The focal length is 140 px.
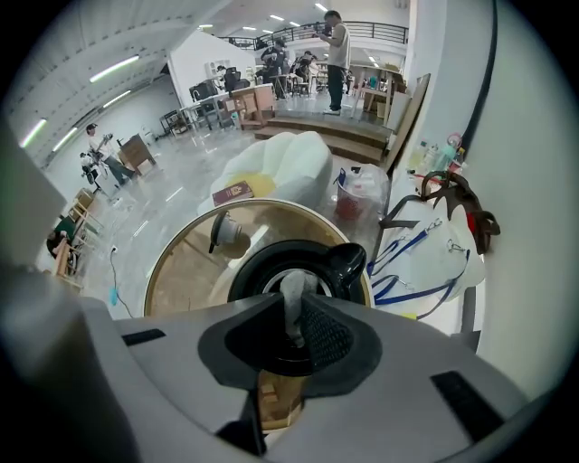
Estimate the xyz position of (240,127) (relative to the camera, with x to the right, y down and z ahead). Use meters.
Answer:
(-1.029, -2.039, 2.338)

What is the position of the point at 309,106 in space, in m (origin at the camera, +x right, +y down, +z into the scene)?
(0.334, -2.146, 1.937)

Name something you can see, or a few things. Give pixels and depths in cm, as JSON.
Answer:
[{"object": "teapot", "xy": [247, 270], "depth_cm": 10.2}, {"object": "tea bag", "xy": [291, 288], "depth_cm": 10.5}]

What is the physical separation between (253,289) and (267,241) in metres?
0.285

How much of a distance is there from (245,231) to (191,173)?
72.23 inches

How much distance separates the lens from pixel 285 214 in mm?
422

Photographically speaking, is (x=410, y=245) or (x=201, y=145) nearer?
(x=410, y=245)

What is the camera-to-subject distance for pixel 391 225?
18.47 inches

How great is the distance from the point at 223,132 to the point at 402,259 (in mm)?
3476

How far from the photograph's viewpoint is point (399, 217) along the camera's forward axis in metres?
0.497

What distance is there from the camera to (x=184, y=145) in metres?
2.445

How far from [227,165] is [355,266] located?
1198 millimetres

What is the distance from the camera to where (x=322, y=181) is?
21.50 inches

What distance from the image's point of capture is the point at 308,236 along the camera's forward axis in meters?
0.384

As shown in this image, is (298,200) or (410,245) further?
(298,200)

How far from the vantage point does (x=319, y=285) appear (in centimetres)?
11.1

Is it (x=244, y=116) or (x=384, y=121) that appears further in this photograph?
(x=244, y=116)

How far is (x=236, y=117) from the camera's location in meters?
2.212
